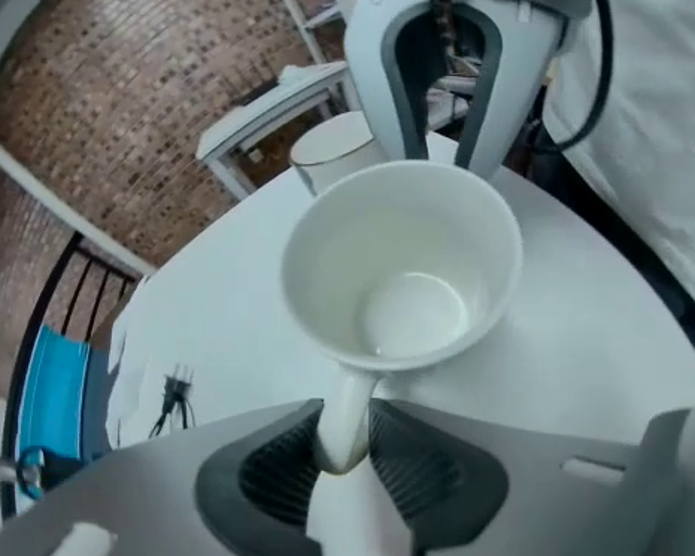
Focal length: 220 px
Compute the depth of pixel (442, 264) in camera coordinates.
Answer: 114 millimeters
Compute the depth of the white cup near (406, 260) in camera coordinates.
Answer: 133 millimeters
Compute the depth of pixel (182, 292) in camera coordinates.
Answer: 288 millimeters
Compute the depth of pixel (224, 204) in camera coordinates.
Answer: 1767 millimeters
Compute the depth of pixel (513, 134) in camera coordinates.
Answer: 76 millimeters
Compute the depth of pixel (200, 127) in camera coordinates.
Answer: 1274 millimeters
